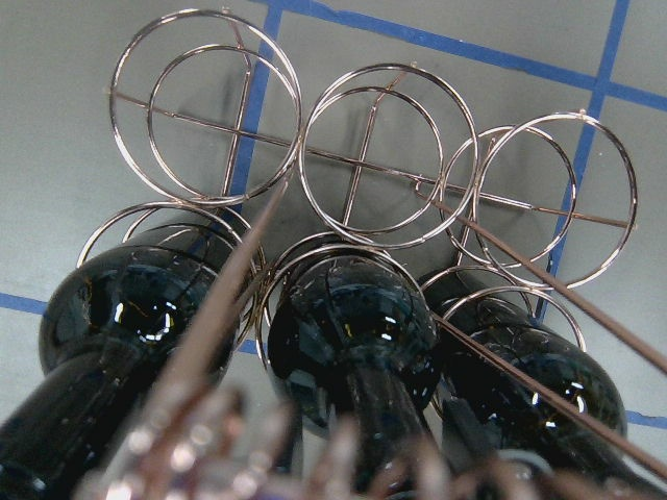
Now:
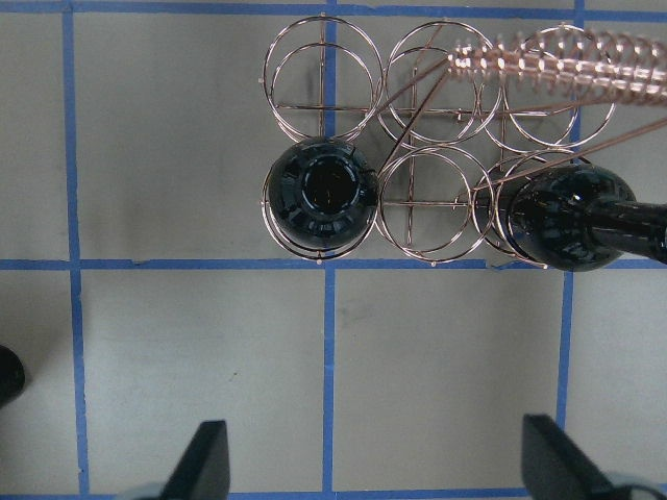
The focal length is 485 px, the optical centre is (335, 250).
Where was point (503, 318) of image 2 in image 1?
hidden
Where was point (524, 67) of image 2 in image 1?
moved
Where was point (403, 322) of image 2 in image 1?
hidden
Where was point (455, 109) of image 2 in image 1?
[415, 175]
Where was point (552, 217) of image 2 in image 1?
[496, 417]
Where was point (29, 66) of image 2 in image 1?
out of view
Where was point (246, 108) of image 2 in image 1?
[131, 108]
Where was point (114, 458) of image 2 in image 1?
out of view
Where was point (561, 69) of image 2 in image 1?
moved
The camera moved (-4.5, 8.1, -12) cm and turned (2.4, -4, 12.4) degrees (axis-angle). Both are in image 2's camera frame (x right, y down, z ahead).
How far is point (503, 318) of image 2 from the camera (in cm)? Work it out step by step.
Same point in image 1: hidden, so can't triangulate
Estimated depth ≈ 48.3 cm
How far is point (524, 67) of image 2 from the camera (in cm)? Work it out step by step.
Same point in image 1: it moved, so can't triangulate
Estimated depth ≈ 14.6 cm
